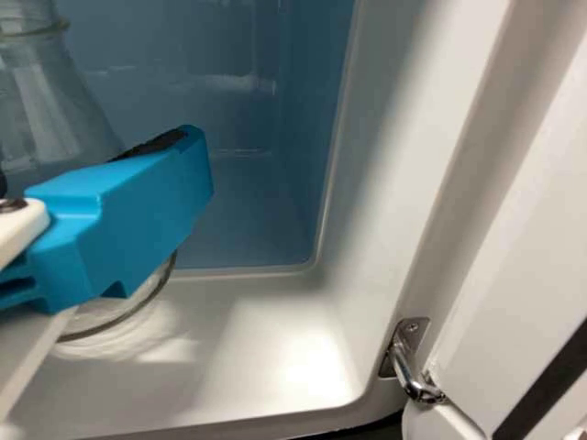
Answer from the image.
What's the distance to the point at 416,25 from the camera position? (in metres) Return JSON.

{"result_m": 0.115}

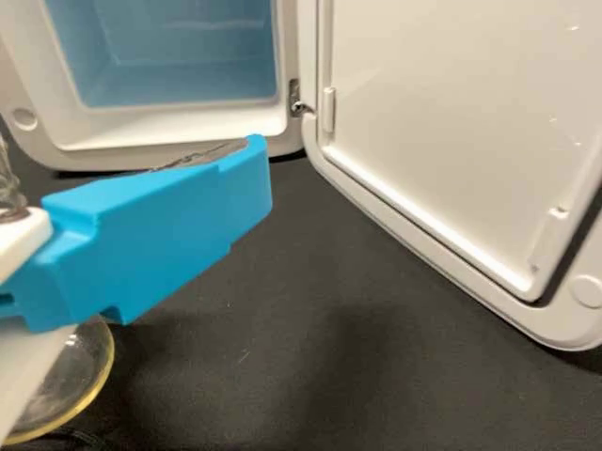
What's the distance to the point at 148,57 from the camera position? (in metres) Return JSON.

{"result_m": 0.535}

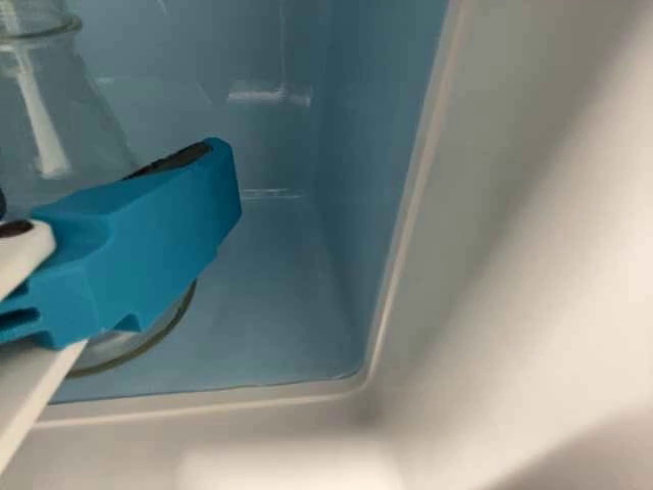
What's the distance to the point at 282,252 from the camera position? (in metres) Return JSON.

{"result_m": 0.240}

